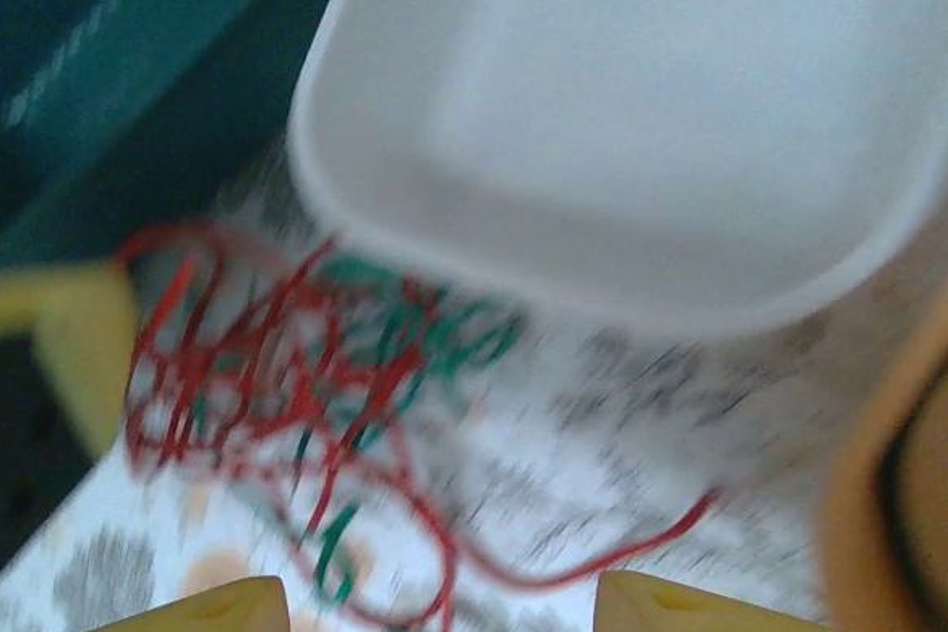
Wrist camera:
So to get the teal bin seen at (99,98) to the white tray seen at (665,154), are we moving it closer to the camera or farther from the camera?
closer
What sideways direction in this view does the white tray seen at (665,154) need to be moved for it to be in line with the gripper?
left
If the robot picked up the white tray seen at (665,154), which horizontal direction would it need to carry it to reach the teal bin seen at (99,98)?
left
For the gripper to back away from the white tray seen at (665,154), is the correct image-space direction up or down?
down
